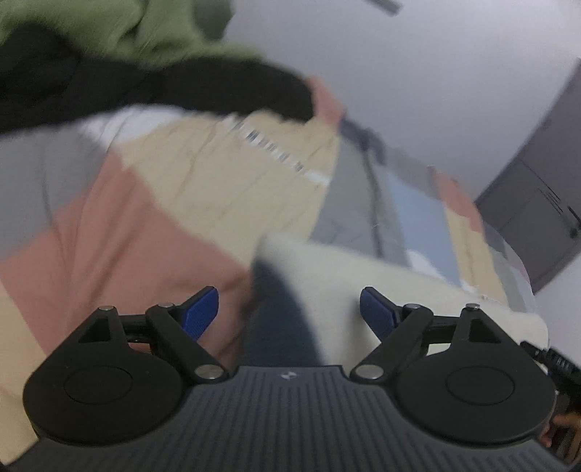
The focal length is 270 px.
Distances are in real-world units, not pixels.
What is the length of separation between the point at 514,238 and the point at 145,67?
178.8 centimetres

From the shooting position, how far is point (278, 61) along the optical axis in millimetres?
1338

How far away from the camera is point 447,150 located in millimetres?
1497

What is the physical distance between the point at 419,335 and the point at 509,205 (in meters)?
1.855

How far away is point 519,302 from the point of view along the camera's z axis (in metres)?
0.511

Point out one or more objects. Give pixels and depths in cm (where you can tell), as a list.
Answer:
- patchwork bedspread [203,189]: 27.0 cm
- cream fleece garment [363,280]
- grey door [537,203]

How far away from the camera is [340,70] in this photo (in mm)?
1324

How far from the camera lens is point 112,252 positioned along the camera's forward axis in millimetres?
167

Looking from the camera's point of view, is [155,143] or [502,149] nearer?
[155,143]

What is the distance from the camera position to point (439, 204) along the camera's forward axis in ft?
1.809

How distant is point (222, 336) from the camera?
173 millimetres

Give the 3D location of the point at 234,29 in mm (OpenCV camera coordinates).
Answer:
(-335, -1154, 1227)

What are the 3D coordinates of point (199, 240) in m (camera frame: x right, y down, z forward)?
(-0.080, 0.006, 0.228)

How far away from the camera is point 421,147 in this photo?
1.525 meters

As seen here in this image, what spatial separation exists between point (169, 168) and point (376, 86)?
144.7 centimetres

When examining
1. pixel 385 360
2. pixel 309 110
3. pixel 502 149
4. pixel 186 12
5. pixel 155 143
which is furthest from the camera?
pixel 502 149

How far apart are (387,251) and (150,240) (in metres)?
0.273

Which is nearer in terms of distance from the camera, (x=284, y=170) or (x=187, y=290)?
(x=187, y=290)
